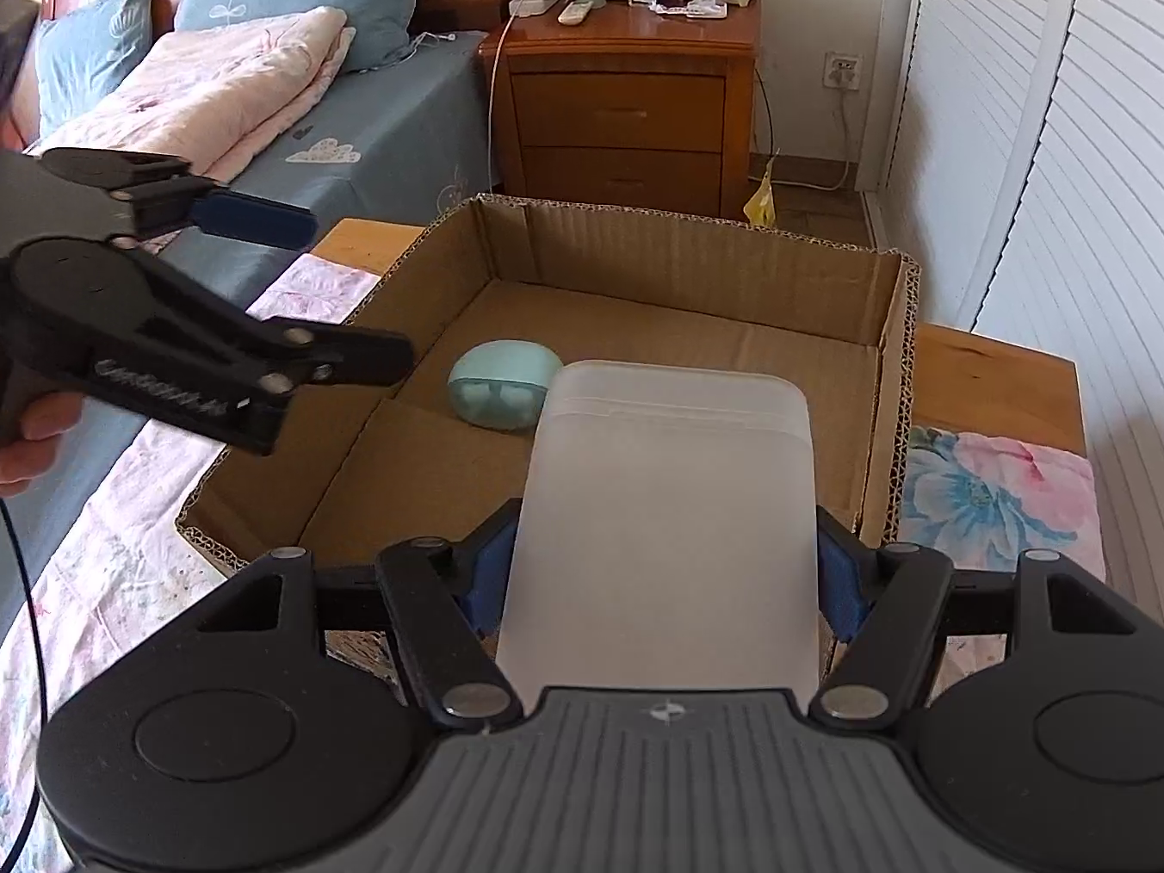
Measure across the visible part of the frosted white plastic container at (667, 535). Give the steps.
Physical size: about 5.5 cm
Edge pixels: (517, 537), (815, 532)
Apparent size = sqrt((815 - 517)^2 + (537 - 532)^2) = 298 px
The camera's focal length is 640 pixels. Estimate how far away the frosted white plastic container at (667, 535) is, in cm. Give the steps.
Depth = focal length * physical size / apparent size = 640 * 5.5 / 298 = 11.8 cm
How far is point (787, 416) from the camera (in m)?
0.127
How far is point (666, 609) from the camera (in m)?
0.107
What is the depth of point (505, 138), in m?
1.112
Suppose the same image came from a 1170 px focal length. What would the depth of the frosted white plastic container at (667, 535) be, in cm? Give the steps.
Depth = focal length * physical size / apparent size = 1170 * 5.5 / 298 = 21.6 cm
